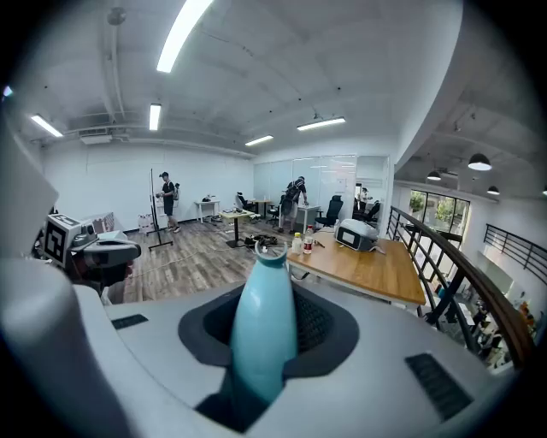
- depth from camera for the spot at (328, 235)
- 1.39 meters
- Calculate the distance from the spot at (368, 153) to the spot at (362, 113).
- 1.19 meters
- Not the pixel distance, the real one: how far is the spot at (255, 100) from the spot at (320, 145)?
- 2.47 meters
